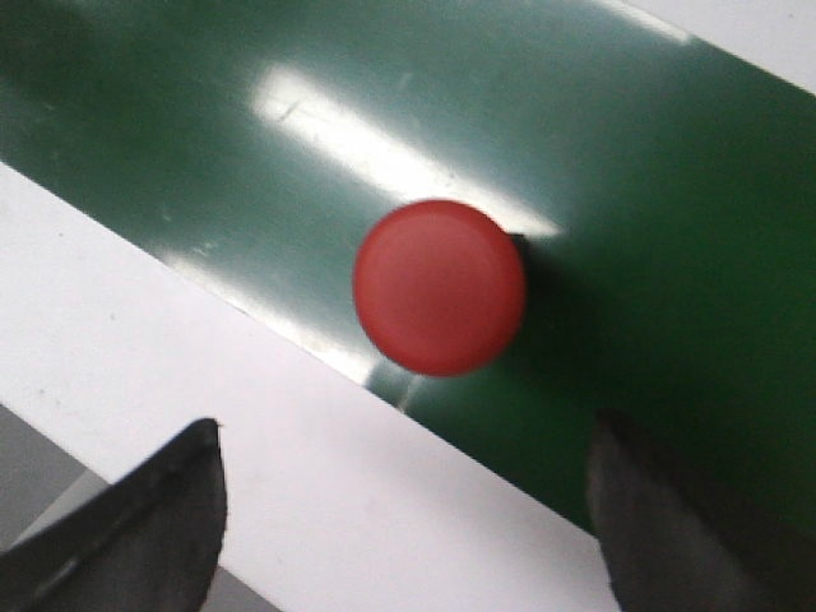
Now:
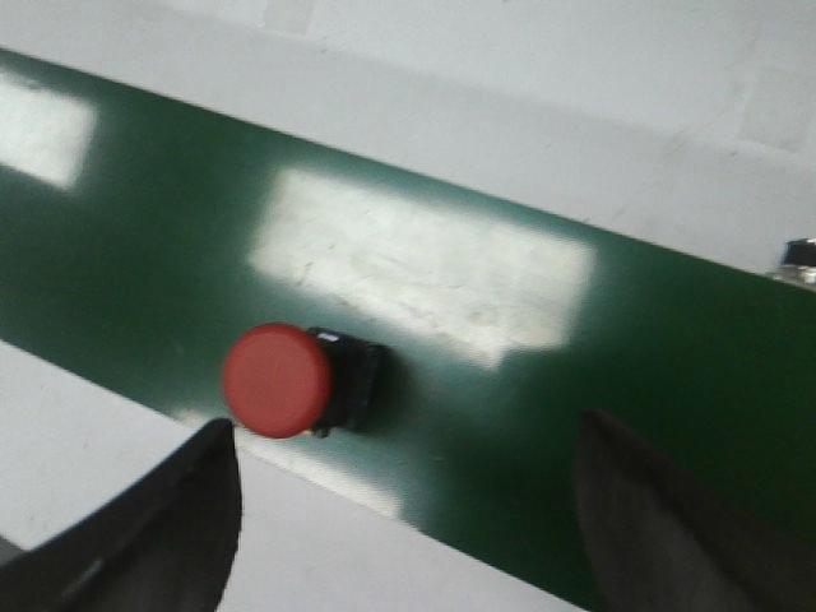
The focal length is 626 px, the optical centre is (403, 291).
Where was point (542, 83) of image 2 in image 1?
out of view
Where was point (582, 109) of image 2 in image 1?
out of view
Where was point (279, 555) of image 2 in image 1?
[343, 480]
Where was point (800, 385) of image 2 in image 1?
out of view
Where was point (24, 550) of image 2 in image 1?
[31, 425]
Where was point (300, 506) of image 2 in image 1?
[375, 430]
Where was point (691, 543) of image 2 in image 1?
on the gripper
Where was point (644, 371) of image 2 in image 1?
out of view
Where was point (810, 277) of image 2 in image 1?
out of view
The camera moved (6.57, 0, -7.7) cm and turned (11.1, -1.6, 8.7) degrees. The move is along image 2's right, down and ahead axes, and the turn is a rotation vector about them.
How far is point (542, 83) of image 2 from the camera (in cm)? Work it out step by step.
In image 1: out of view, so can't triangulate
Depth ≈ 34.7 cm
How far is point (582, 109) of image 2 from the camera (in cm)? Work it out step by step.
In image 1: out of view, so can't triangulate
Depth ≈ 34.0 cm
